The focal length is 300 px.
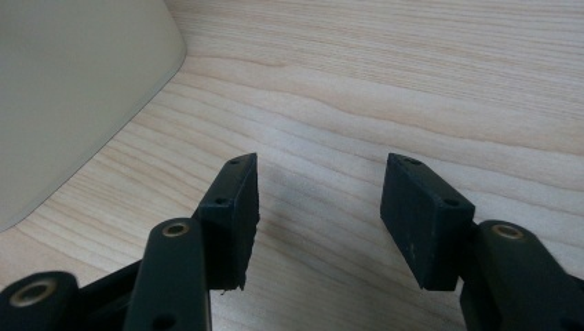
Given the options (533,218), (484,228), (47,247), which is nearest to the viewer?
(484,228)

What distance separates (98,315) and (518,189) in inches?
5.10

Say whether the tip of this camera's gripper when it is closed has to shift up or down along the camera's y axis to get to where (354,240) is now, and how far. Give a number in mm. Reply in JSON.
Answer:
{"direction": "down", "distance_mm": 20}

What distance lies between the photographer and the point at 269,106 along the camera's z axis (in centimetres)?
14.1

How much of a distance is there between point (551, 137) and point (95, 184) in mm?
192

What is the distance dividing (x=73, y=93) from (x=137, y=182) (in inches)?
1.76

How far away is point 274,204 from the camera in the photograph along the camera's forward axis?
4.67 inches

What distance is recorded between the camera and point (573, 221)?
9.8 centimetres

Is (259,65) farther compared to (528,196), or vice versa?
(259,65)

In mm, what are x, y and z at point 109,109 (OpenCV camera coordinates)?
(-86, -26, 140)

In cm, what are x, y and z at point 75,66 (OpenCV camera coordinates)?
(-8.7, -4.0, 12.0)

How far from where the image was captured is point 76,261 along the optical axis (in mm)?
123

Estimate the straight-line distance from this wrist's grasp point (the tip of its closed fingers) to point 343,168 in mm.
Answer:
15

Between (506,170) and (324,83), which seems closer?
(506,170)

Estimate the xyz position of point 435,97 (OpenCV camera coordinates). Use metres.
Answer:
(0.062, -0.029, 0.128)

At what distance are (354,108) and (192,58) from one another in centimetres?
9.6

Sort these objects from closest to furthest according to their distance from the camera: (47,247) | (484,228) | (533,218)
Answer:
(484,228)
(533,218)
(47,247)

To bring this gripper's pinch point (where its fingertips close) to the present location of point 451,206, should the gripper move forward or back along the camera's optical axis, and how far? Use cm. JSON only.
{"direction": "back", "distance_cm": 4.7}

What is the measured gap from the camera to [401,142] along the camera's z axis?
0.121 metres

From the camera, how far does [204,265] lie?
0.056 metres

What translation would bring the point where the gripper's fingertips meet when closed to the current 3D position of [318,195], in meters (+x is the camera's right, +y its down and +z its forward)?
(0.002, 0.005, 0.005)

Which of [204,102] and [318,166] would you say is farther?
[204,102]

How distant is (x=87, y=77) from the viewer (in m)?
0.126

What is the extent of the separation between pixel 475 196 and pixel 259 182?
3.20 inches

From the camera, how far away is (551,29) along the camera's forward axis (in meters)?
0.133

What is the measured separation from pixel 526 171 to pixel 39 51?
0.597 feet

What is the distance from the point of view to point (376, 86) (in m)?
0.136
